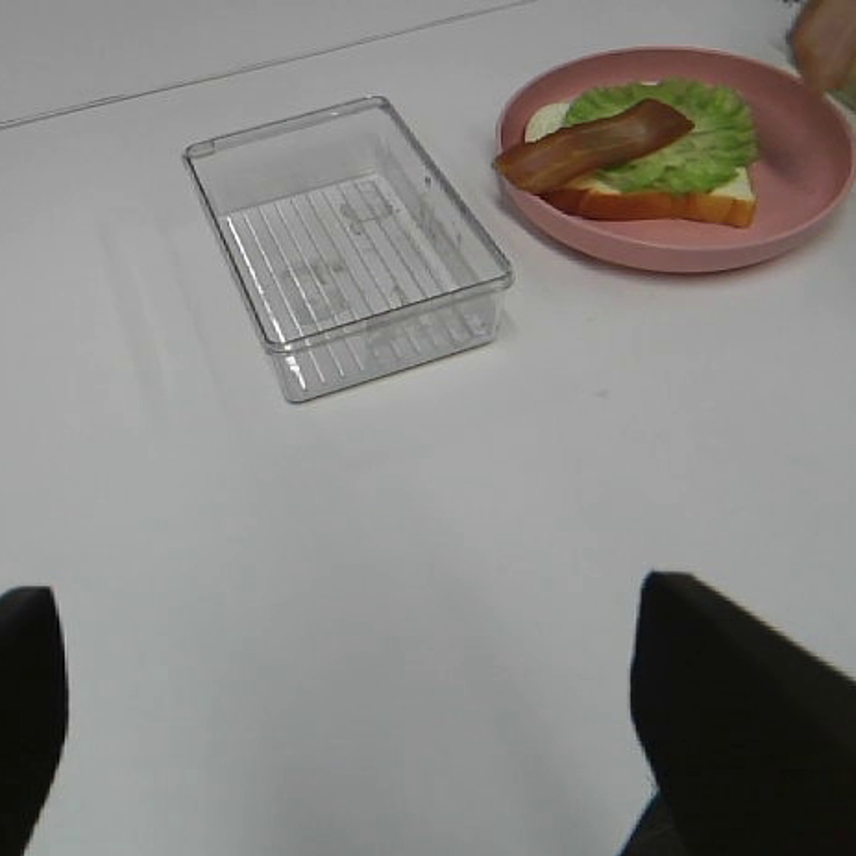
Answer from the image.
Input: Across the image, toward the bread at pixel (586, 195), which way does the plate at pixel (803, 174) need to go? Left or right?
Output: Left
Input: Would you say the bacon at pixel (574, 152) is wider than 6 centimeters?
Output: No
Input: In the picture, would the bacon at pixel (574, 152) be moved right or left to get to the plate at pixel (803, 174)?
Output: Right
